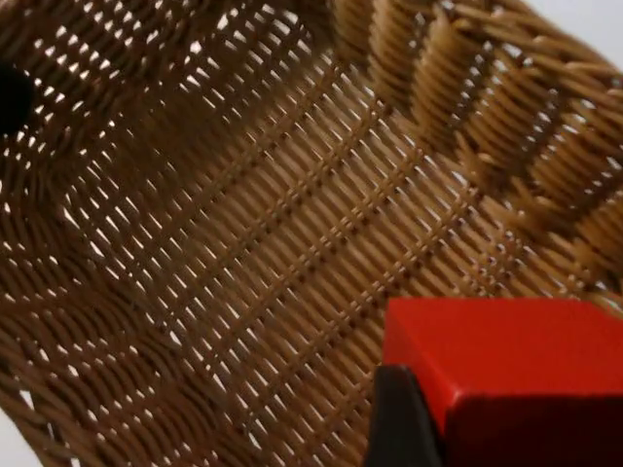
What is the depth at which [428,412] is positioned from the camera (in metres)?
0.099

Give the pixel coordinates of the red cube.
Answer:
(506, 359)

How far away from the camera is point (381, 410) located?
98 millimetres

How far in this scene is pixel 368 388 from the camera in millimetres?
261

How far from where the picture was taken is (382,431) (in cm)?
9.1

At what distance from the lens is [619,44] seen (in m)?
0.344

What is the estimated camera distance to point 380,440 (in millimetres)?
89
